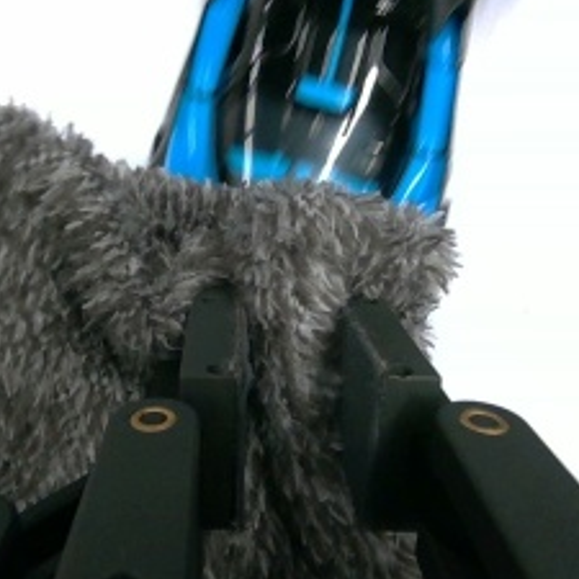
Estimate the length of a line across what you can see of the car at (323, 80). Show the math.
True size ≈ 6.4 cm
Edge pixels: (188, 62), (453, 99)
Size in the image = √((453 - 188)² + (99 - 62)²) = 268 px
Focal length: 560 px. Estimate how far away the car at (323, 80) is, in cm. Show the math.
Distance = focal length × true size / size in the image = 560 × 6.4 / 268 = 13.4 cm
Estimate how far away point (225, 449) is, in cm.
7.3
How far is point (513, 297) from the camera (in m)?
0.144
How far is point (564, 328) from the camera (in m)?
0.143
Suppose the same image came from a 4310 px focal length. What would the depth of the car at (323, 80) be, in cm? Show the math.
Distance = focal length × true size / size in the image = 4310 × 6.4 / 268 = 102.9 cm
